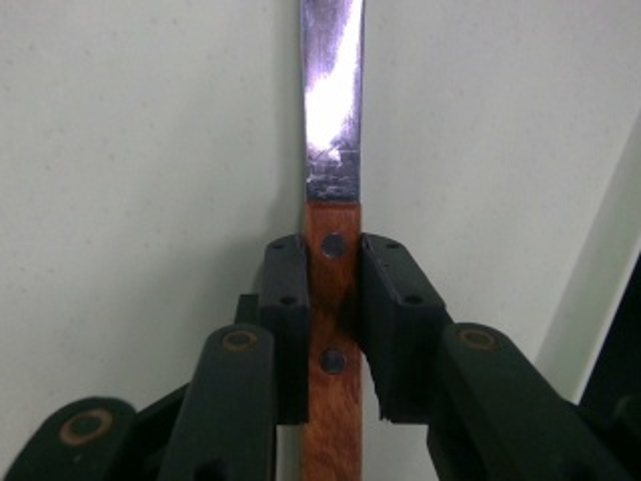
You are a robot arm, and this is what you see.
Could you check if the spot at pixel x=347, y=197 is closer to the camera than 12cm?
Yes
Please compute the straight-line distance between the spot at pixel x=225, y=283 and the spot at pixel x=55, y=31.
About 6.9cm
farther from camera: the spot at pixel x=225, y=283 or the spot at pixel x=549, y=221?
The spot at pixel x=549, y=221
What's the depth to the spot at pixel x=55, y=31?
About 9.2cm
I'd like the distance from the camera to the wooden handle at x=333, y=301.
About 9.6cm
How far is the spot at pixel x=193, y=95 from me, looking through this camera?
About 10.4cm
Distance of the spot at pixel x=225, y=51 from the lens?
About 10.6cm
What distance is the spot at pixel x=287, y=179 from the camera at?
About 11.4cm
